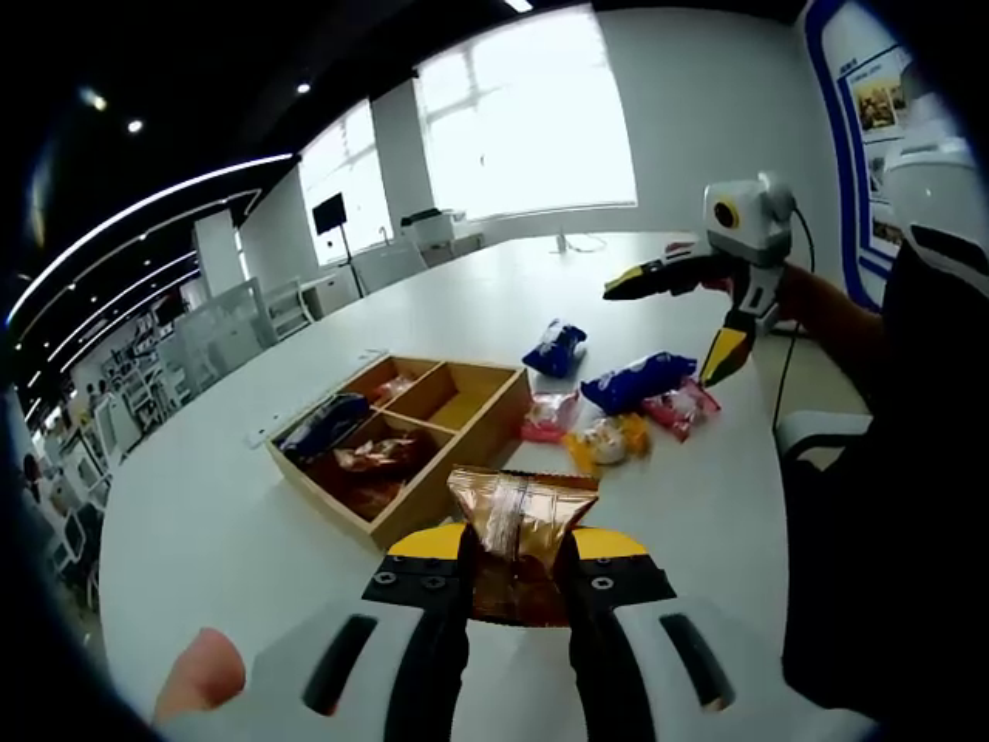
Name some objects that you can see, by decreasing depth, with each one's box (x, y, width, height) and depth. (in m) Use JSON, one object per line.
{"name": "white chair", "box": [354, 240, 74, 54], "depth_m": 1.552}
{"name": "blue snack packet", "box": [522, 318, 65, 61], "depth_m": 0.353}
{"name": "wooden compartment box", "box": [266, 357, 264, 192], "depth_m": 0.328}
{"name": "blue snack packet", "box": [581, 352, 116, 64], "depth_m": 0.272}
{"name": "blue snack packet", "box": [277, 393, 94, 72], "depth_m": 0.255}

